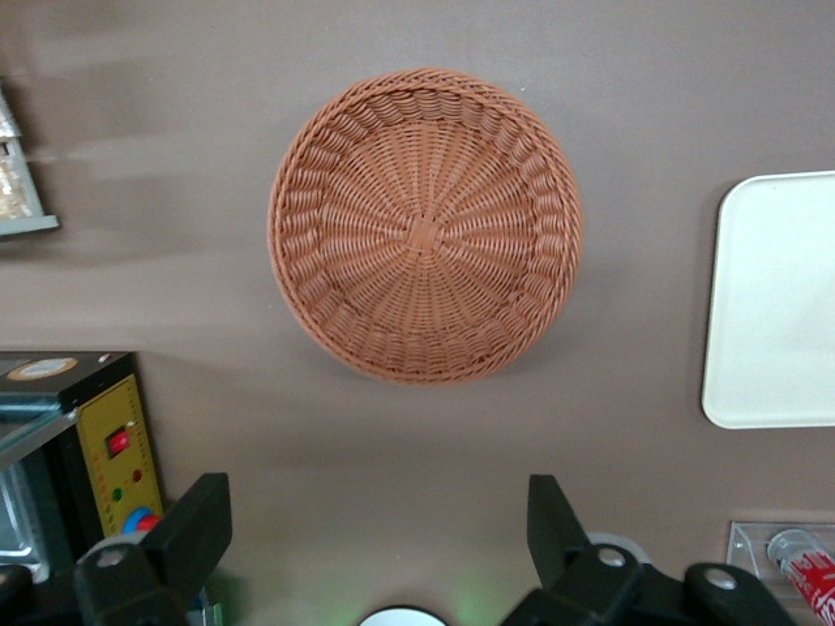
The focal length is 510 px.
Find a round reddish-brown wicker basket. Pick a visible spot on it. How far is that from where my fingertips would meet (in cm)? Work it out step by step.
Where the fingertips would meet: at (383, 481), depth ≈ 16.3 cm
Round reddish-brown wicker basket: at (424, 228), depth ≈ 50.7 cm
Ahead = object depth - fingertip depth = 50.7 - 16.3 = 34.4 cm
Right of the fingertips ≈ 1.6 cm
Down from the fingertips ≈ -14.3 cm
Straight-line distance = √(ahead² + right² + down²) = √(34.4² + 1.6² + (-14.3)²) = 37.3 cm
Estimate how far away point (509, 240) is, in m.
0.502
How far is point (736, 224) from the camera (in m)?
0.492
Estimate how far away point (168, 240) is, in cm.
54.8
